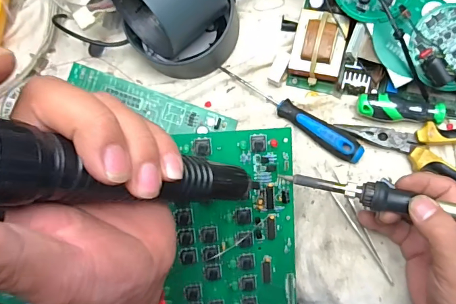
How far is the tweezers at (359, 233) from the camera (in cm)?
36.7
